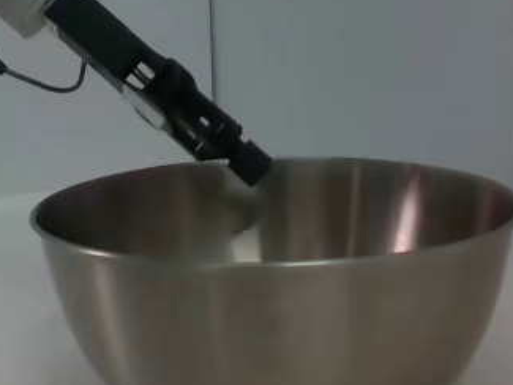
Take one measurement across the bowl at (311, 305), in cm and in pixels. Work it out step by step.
True size ≈ 18.1 cm
Edge pixels: (60, 301), (496, 301)
Apparent size = 496 − 60 = 436 px
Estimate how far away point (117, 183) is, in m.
0.520
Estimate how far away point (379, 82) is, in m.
0.849
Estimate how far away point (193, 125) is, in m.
0.508
